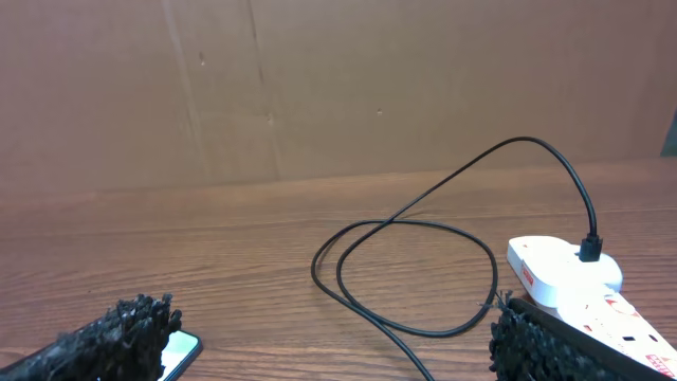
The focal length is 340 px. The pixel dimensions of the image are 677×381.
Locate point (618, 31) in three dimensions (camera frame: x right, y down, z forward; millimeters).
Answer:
(413, -230, 497)

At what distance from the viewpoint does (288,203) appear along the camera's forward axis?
1.810 ft

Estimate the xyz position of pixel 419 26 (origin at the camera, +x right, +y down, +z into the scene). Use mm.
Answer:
(126, -244, 516)

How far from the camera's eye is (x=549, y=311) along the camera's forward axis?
0.953ft

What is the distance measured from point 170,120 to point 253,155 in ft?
0.519

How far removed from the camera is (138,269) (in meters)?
0.435

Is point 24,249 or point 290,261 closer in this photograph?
point 290,261

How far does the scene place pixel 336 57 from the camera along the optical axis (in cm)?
54.5

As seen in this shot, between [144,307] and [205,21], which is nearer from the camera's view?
[144,307]

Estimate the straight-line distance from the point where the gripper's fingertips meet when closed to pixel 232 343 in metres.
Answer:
0.265

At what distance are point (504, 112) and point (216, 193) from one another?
20.22 inches

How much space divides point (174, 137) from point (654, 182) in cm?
77.1

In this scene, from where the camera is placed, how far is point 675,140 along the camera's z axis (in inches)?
21.83

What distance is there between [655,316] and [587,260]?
8.4cm

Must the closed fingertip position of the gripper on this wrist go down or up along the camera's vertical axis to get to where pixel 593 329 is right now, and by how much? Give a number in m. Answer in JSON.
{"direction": "down", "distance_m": 0.073}

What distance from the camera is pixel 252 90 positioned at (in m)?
0.579

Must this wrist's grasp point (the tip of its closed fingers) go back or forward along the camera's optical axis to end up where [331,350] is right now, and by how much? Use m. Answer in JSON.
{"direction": "forward", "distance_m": 0.203}

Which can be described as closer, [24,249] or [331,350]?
[331,350]

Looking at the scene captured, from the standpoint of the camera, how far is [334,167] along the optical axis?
62.3 centimetres

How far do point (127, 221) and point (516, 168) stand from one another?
654mm

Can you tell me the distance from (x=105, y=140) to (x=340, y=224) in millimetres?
489

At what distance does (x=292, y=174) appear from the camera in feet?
2.088

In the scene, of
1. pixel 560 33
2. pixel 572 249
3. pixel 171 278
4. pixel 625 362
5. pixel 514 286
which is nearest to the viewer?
pixel 625 362

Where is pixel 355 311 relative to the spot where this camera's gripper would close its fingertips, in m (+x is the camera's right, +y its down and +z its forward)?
(0.019, 0.078, 0.221)

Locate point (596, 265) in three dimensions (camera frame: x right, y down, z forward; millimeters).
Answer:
(210, 62, 274)

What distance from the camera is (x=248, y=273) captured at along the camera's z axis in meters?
0.404

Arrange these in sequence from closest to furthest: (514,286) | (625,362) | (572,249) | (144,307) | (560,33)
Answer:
(625,362), (144,307), (572,249), (514,286), (560,33)
